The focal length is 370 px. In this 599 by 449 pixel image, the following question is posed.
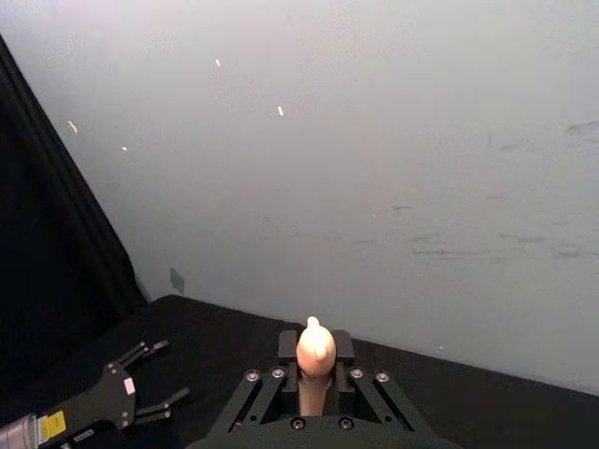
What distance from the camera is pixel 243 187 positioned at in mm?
576

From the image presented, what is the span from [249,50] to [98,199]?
2.215 ft

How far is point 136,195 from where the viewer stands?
2.628ft

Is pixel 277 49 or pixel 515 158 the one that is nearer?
pixel 515 158

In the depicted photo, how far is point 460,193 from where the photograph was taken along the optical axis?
1.231ft

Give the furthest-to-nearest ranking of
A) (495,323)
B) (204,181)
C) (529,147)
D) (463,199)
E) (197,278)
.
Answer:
(197,278) → (204,181) → (495,323) → (463,199) → (529,147)

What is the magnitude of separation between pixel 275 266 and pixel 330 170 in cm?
22.5

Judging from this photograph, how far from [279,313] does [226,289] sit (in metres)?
0.140

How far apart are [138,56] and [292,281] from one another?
17.16 inches

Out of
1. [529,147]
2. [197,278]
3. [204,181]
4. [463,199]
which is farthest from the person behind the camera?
[197,278]

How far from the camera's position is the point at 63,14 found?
649mm

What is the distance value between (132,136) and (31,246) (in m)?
0.427

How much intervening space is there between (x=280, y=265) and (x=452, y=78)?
1.257 ft

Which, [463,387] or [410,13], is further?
[463,387]

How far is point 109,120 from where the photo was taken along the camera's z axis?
721 mm

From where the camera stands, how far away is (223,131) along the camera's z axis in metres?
0.545

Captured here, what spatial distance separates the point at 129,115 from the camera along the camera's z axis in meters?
0.672

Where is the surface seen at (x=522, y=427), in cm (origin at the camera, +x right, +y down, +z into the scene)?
(22.8, 20.6, 37.0)

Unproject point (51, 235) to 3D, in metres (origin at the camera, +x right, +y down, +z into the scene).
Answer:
(-0.608, 0.026, 0.901)

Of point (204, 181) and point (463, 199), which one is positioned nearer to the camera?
point (463, 199)

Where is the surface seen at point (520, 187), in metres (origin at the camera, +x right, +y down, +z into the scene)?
(0.207, -0.035, 0.339)

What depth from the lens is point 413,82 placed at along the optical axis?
0.353 m

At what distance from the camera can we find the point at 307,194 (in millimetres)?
502
